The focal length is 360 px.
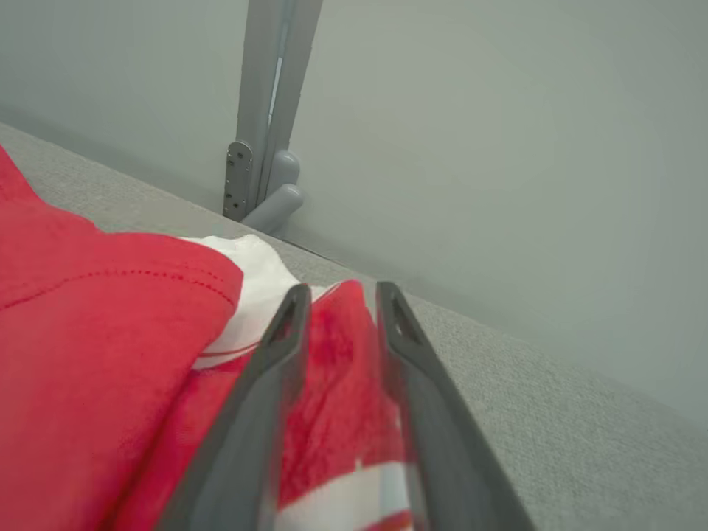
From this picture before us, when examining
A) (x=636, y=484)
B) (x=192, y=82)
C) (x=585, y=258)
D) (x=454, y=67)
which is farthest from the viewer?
(x=585, y=258)

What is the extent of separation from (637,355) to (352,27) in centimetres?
65.3

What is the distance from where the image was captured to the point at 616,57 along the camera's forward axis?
34.9 cm

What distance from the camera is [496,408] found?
8.64 inches

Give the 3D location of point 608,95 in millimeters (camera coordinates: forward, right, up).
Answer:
(372, 254, 170)

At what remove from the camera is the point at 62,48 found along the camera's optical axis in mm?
429

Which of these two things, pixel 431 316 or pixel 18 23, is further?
pixel 18 23

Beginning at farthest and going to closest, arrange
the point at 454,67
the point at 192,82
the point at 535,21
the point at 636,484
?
1. the point at 192,82
2. the point at 454,67
3. the point at 535,21
4. the point at 636,484

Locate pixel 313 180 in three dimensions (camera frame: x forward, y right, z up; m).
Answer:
(0.518, -0.058, 0.122)

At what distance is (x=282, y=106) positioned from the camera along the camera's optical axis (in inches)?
17.58

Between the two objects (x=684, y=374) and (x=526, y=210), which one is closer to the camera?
(x=526, y=210)

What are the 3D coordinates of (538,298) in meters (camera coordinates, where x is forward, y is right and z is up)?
(0.576, 0.281, -0.050)

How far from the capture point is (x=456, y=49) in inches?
14.52

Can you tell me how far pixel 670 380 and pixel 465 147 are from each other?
0.567 meters

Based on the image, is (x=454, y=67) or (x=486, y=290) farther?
(x=486, y=290)

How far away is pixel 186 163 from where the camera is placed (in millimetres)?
525

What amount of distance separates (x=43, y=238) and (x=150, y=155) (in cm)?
41.1

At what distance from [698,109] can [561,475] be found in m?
0.385

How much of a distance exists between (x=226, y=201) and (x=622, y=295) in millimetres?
600

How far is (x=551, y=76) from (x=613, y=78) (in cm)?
5.7

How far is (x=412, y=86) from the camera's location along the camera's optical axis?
401 mm

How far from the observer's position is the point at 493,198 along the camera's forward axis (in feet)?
1.561

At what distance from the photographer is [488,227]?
0.508 metres
